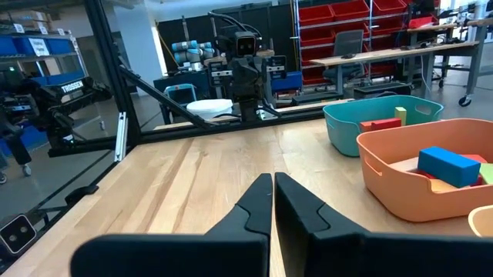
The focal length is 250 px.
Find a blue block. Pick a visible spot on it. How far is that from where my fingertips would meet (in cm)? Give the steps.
Where the fingertips would meet: at (272, 182), depth ≈ 10.9 cm
Blue block: at (448, 165), depth ≈ 32.0 cm
Ahead = object depth - fingertip depth = 32.0 - 10.9 = 21.1 cm
Right of the fingertips ≈ 24.9 cm
Down from the fingertips ≈ 1.4 cm
Distance = √(ahead² + right² + down²) = √(21.1² + 24.9² + 1.4²) = 32.7 cm
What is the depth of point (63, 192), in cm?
247.2
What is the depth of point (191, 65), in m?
2.734
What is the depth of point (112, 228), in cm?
39.0
